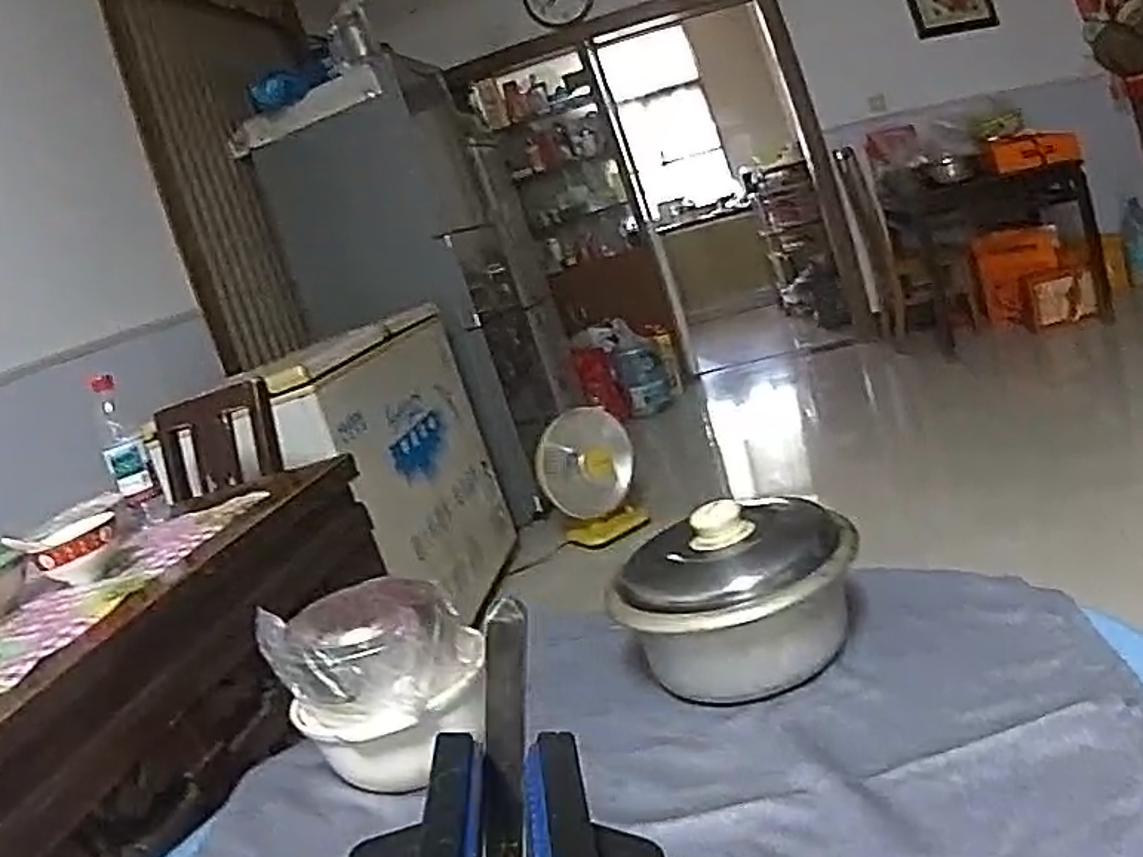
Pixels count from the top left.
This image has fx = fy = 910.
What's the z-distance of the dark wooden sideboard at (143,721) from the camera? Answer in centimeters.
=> 79.0 centimeters or so.
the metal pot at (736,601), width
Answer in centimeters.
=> Around 19.5 centimeters, I'd say.
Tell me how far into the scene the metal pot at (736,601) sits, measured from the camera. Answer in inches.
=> Looks like 26.5 inches.
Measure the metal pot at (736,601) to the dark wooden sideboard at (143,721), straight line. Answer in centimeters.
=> Close to 53.7 centimeters.
